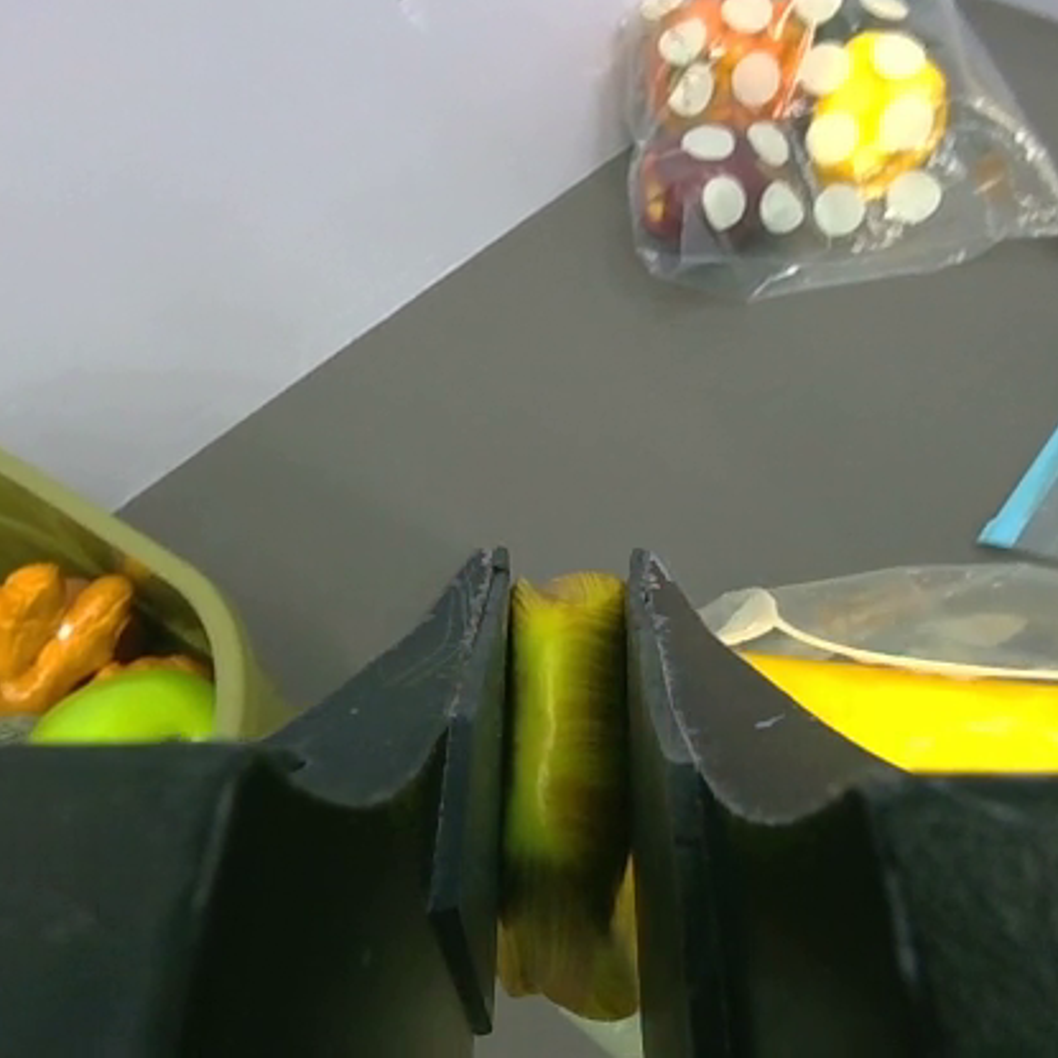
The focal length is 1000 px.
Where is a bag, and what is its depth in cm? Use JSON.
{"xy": [829, 128], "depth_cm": 58.0}
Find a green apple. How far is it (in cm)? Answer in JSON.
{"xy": [154, 702], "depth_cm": 31.8}
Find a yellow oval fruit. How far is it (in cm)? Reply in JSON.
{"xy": [931, 725], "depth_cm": 18.1}
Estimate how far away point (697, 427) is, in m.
0.54
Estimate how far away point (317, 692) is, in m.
0.50
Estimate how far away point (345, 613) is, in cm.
52.1
